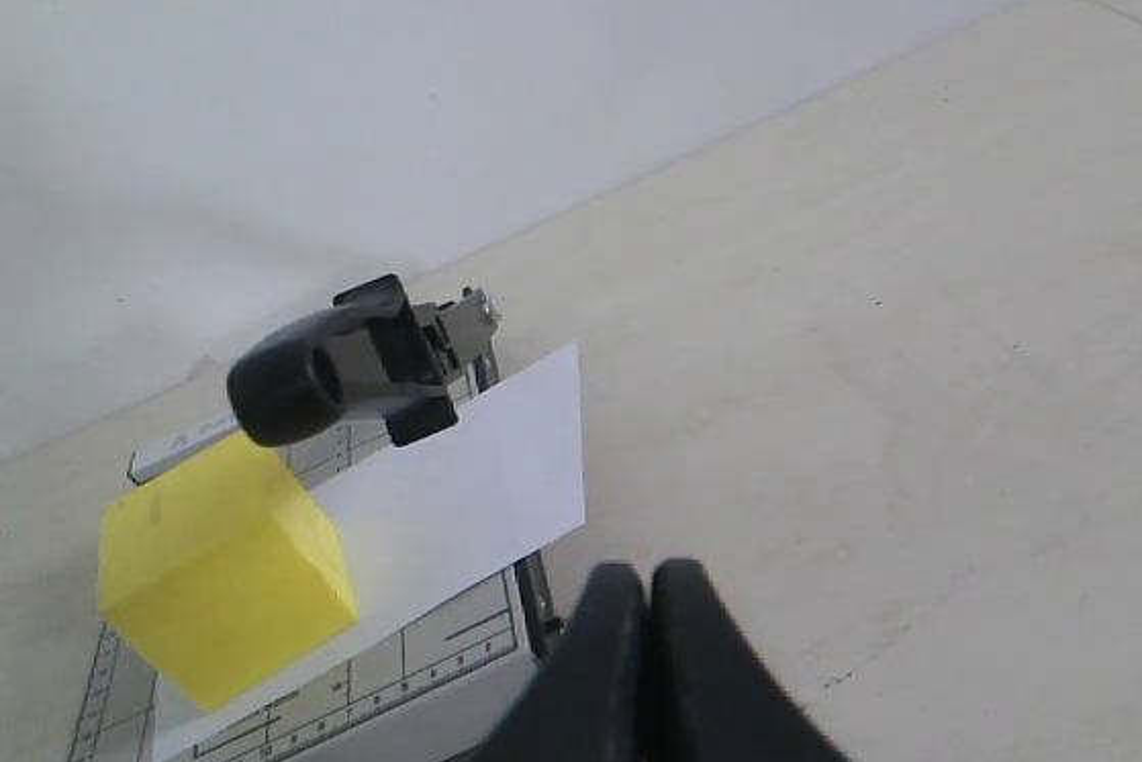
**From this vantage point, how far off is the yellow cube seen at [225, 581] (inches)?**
Approximately 13.1in.

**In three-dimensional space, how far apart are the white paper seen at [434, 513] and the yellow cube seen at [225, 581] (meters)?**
roughly 0.083m

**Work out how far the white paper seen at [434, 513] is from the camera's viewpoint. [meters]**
I'd estimate 0.393m.

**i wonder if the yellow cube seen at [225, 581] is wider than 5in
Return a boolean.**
False

